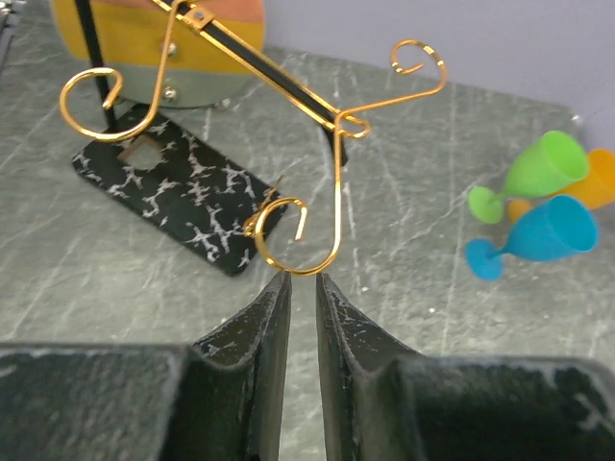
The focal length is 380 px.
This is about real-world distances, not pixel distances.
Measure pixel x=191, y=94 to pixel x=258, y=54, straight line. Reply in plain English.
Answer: They're about 28.4 cm apart.
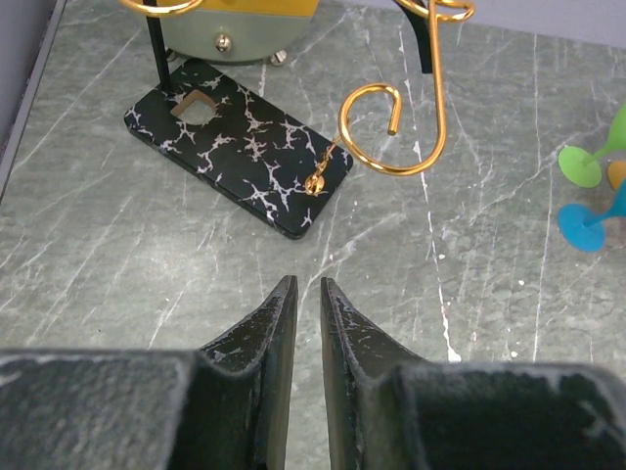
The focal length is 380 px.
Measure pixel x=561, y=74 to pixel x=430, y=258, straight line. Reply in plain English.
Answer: They're about 47.0 cm apart.
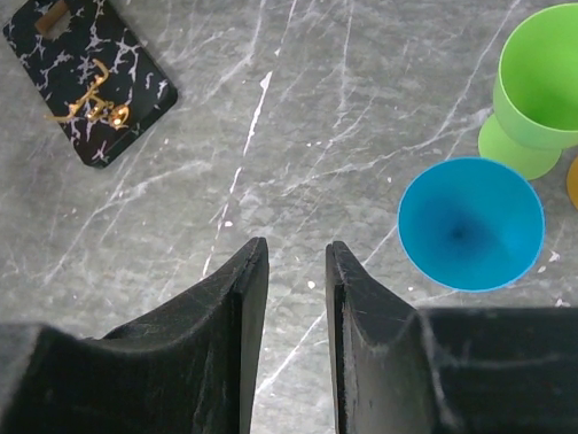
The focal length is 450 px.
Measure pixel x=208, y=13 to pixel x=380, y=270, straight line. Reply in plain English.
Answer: They're about 36.5 cm apart.
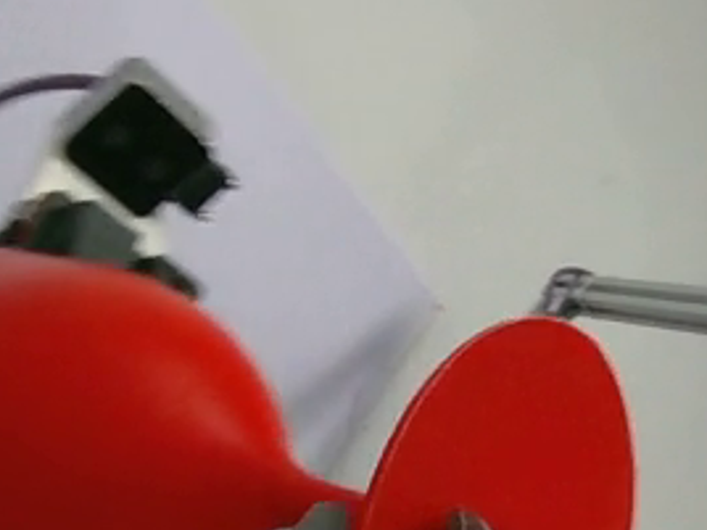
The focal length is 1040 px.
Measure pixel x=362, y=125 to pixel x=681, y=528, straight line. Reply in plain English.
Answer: They're about 72.9 cm apart.
